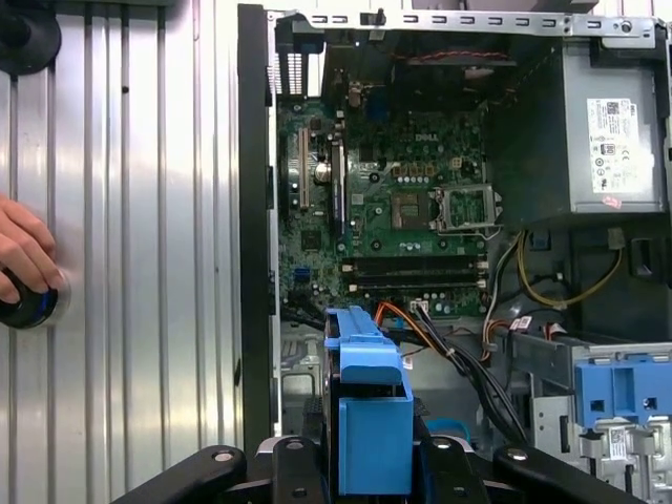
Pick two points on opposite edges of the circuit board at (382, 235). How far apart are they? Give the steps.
True size ≈ 19.6 cm
Edge pixels: (382, 123), (382, 298)
Size in the image = 298 - 123 = 175 px
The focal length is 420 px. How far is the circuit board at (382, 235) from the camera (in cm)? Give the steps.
Depth = focal length · true size / size in the image = 420 · 19.6 / 175 = 47.0 cm
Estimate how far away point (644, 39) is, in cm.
32.8
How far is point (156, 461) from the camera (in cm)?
44.9
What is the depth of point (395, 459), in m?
0.112
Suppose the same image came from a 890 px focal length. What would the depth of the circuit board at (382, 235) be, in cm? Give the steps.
Depth = focal length · true size / size in the image = 890 · 19.6 / 175 = 99.7 cm
